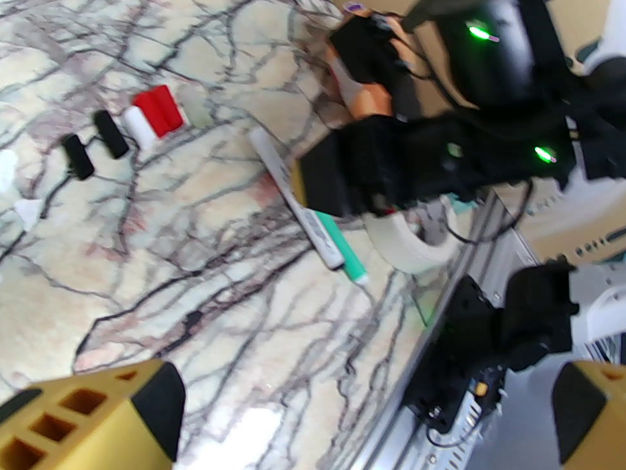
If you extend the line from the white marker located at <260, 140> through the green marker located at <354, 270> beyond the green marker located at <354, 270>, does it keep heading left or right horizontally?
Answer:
right
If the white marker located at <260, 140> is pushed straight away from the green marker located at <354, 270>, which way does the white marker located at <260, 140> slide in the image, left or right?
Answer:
left
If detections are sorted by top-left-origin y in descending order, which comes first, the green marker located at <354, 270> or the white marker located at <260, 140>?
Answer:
the green marker
